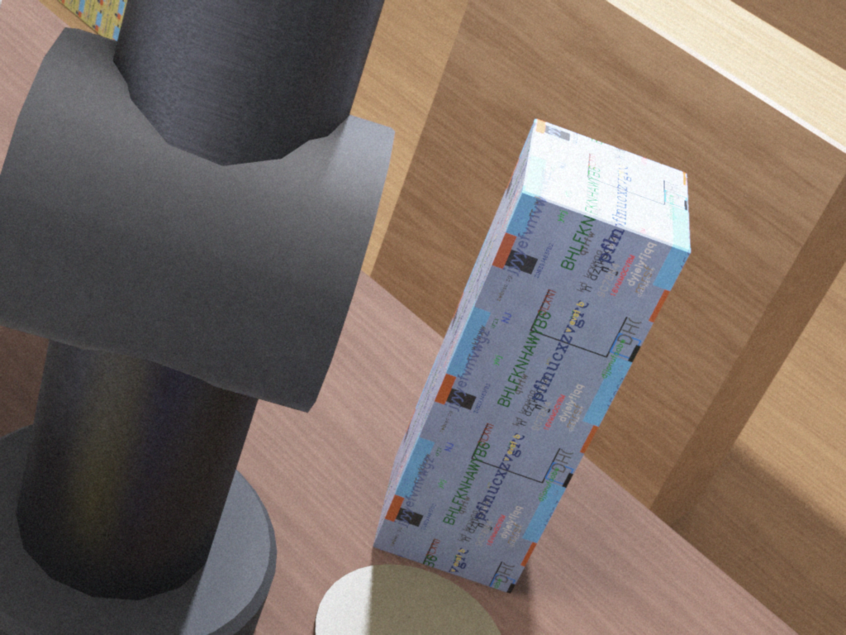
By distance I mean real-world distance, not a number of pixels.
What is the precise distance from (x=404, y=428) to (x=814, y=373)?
1934 millimetres

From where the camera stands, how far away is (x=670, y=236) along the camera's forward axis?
1.702 ft

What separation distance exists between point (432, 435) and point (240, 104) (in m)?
0.22

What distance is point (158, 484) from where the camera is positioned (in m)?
0.48

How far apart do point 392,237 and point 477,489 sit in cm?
141.8

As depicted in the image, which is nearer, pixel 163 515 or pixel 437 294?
pixel 163 515

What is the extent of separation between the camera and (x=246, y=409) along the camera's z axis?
485mm

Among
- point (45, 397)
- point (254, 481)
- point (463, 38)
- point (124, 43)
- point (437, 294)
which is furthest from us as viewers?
point (437, 294)

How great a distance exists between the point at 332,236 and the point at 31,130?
9.7 centimetres

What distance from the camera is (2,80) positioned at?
2.791ft

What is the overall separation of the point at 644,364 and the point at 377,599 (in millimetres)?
1207

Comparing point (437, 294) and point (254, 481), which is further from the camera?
point (437, 294)

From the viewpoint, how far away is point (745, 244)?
1.61m

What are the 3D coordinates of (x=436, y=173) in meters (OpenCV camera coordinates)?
(0.020, -0.209, 1.908)

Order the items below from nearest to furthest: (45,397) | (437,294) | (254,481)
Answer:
(45,397) → (254,481) → (437,294)

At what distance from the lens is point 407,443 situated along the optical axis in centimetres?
63.5

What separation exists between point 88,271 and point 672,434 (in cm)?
143.3

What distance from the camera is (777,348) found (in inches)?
70.97

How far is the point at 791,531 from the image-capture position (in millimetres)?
2088

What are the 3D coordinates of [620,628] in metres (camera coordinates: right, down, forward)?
(0.095, 0.150, 0.637)

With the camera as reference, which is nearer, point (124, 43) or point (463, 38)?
point (124, 43)

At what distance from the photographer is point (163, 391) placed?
0.45 m

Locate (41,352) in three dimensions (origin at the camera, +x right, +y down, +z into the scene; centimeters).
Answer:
(-19.2, 1.8, 66.3)
